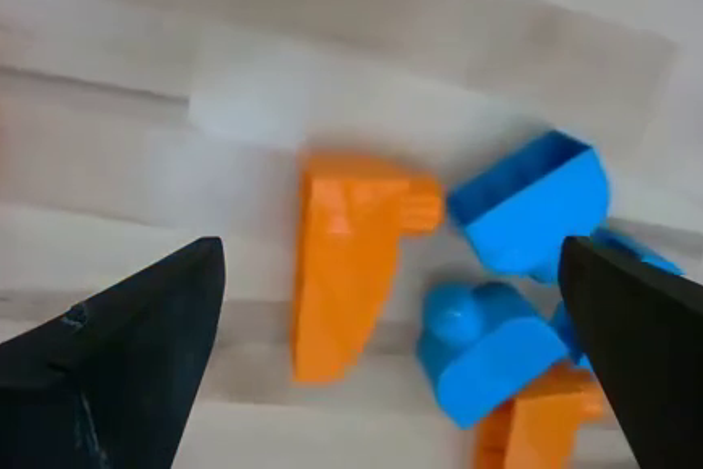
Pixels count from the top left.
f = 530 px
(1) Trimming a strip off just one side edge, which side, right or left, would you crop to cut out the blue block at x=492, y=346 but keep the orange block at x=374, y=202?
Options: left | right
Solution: right
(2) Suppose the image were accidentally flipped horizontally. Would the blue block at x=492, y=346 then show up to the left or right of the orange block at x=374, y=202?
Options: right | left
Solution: left
